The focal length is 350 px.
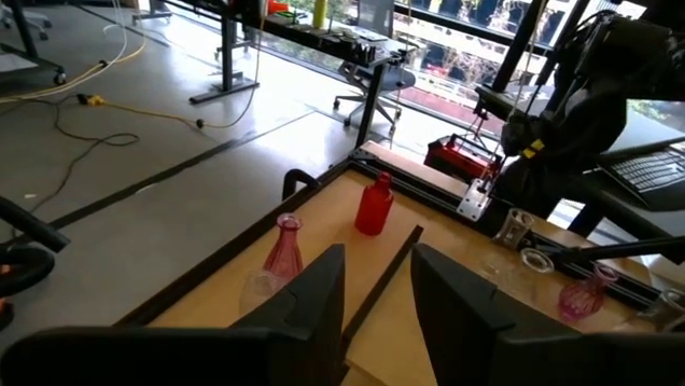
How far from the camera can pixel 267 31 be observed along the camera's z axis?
86.03 inches

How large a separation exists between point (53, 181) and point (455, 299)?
2.32 metres

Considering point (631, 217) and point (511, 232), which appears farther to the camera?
point (631, 217)

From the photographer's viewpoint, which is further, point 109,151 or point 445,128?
point 445,128

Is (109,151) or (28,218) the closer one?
(28,218)

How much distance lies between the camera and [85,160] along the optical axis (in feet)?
6.52

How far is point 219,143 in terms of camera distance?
239.5 cm

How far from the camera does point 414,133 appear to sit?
309.9 cm

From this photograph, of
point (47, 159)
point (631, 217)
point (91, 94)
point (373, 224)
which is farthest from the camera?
point (91, 94)

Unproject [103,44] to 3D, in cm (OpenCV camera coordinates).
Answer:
(-230.2, -142.9, 335.6)

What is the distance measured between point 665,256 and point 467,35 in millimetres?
2782

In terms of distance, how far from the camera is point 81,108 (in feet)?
7.90

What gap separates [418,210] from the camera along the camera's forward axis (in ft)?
2.63

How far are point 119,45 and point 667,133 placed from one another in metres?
4.17

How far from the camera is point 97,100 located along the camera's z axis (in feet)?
8.17

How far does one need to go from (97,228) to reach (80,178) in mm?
431

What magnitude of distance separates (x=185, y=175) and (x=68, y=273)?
2.633 ft

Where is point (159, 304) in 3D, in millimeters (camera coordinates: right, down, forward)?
(-258, 158, 489)

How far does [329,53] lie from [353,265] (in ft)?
5.72

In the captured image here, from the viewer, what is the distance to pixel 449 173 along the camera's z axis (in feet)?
7.17

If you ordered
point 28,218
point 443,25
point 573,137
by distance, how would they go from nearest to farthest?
point 573,137 → point 28,218 → point 443,25

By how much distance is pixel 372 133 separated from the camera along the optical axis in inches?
115.95

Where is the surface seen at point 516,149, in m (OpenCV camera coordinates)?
(0.258, -0.064, 0.513)
